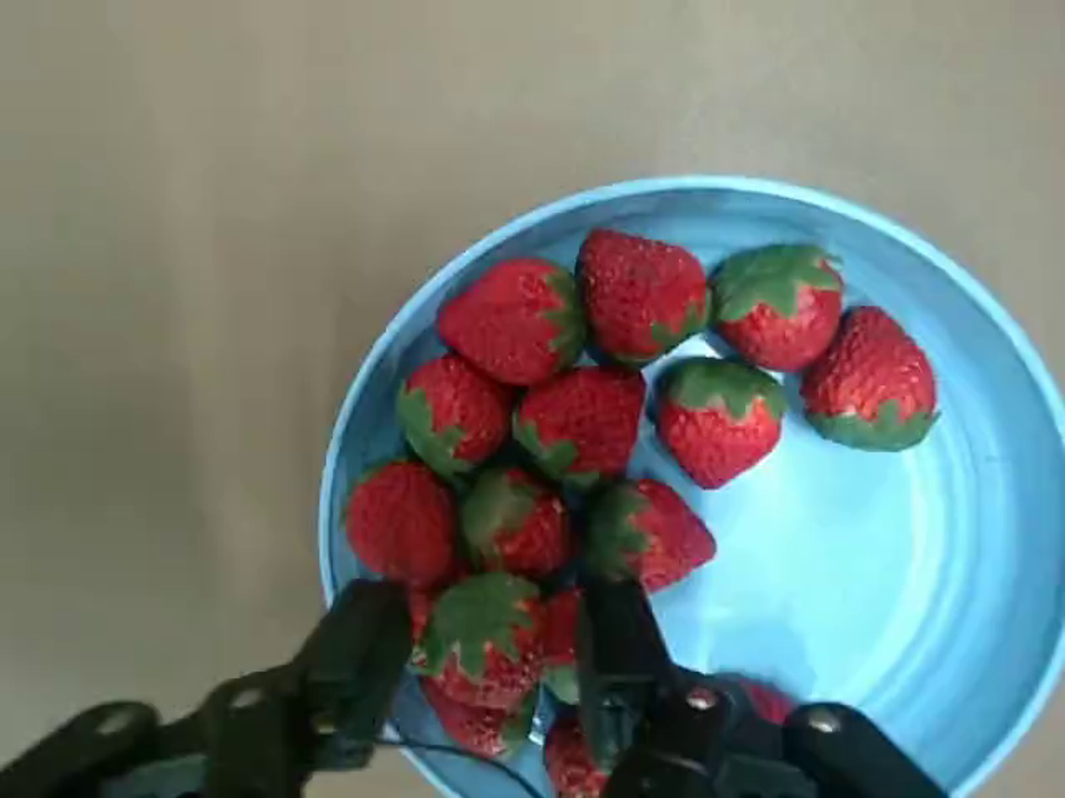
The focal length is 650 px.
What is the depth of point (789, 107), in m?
0.17
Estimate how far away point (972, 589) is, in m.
0.18
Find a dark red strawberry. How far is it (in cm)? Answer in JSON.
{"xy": [871, 389], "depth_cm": 15.0}
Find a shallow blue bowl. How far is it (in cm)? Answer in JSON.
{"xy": [882, 582], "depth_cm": 18.4}
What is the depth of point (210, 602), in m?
0.21
